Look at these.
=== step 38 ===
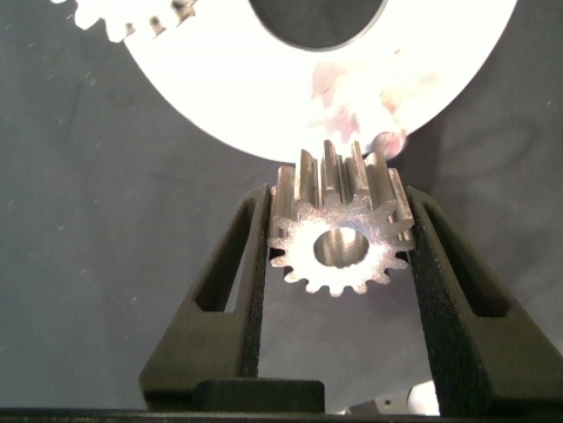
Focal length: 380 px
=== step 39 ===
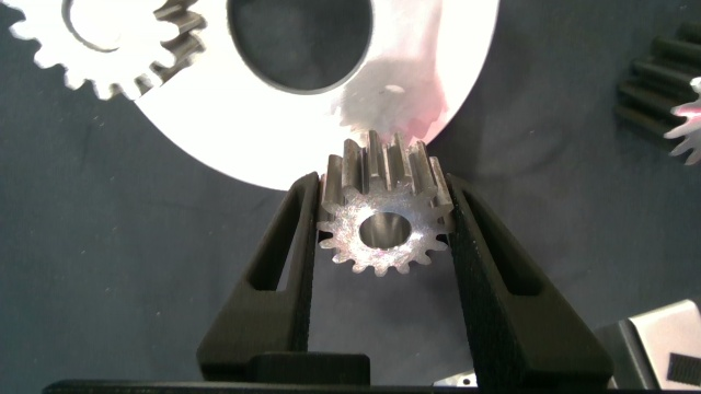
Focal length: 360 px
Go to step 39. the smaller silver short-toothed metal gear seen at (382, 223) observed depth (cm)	11.8
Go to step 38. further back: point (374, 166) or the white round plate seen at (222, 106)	white round plate seen at (222, 106)
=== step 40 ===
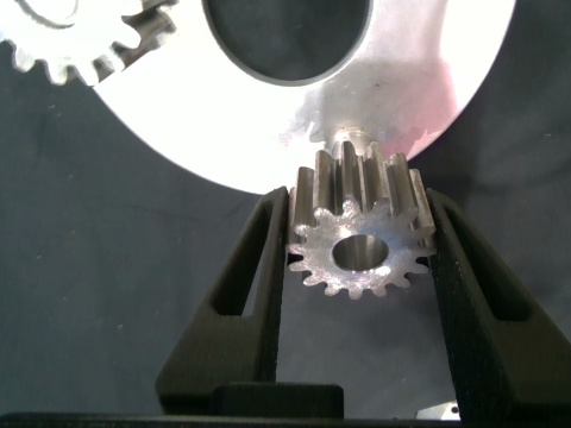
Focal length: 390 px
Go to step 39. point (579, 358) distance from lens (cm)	6.4
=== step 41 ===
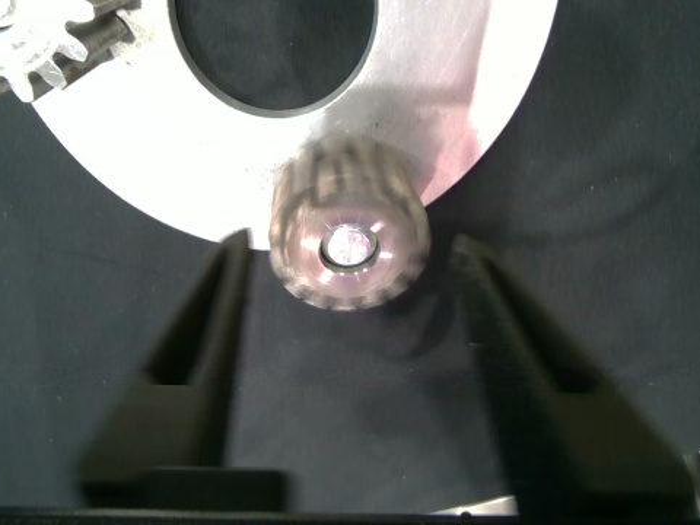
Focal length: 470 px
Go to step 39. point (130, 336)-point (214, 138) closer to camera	point (214, 138)
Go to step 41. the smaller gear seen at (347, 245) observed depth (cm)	10.8
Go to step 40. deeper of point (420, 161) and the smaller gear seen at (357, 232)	point (420, 161)
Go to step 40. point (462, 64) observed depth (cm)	12.1
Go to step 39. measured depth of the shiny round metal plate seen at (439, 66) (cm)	13.4
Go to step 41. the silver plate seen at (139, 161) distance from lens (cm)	13.0
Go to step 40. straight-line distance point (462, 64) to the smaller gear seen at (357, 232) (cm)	6.9
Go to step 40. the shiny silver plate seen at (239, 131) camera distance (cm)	13.8
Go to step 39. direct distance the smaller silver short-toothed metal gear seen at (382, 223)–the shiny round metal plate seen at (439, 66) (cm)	6.5
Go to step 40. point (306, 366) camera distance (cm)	23.1
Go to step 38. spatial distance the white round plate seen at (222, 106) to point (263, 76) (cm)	1.9
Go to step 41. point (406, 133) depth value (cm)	13.4
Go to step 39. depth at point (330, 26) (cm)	12.8
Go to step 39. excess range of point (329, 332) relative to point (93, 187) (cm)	7.1
